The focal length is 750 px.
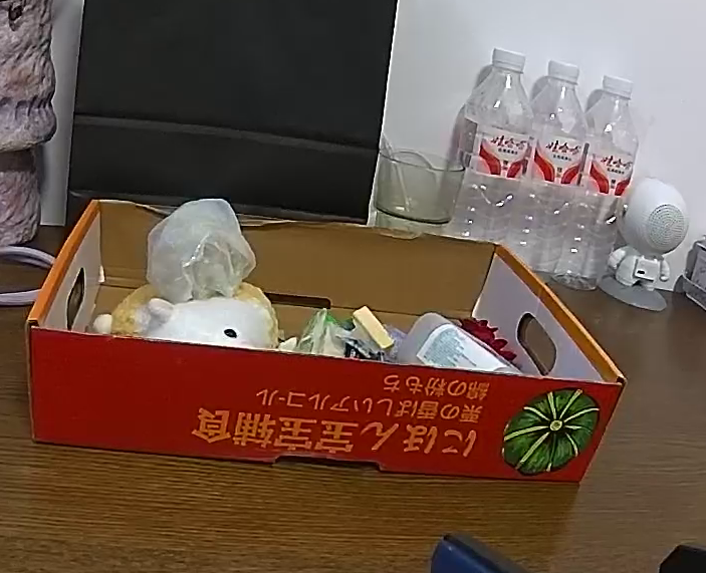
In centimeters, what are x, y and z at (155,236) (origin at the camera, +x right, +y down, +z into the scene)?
(-10.6, -2.8, 39.6)

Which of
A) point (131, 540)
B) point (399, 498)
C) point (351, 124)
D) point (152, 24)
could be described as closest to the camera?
point (131, 540)

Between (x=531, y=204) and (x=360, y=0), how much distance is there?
0.894ft

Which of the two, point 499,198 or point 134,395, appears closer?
point 134,395

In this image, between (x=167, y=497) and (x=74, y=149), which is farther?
(x=74, y=149)

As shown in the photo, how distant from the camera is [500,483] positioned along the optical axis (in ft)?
1.365

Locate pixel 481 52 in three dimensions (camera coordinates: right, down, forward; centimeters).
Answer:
(13.4, -23.2, 71.9)

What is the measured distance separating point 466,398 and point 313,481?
0.091 meters

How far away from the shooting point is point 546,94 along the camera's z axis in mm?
718

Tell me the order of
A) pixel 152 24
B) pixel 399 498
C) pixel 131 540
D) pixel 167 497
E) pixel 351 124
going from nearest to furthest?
pixel 131 540
pixel 167 497
pixel 399 498
pixel 152 24
pixel 351 124

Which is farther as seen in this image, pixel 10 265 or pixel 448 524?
pixel 10 265

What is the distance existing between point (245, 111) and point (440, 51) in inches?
9.06

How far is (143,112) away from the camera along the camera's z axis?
0.574m

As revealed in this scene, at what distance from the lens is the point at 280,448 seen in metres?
0.384

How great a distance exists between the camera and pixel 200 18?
56.1cm

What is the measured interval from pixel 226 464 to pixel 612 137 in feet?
1.761

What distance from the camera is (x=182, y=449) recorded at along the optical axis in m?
0.377

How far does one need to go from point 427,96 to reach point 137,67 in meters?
0.295

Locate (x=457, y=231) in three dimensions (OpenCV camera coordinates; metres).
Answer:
(0.102, -0.054, 0.725)

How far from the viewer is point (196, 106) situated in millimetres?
582

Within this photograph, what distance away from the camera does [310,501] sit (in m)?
0.369

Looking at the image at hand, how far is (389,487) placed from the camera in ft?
1.288

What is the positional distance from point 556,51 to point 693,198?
0.815 ft
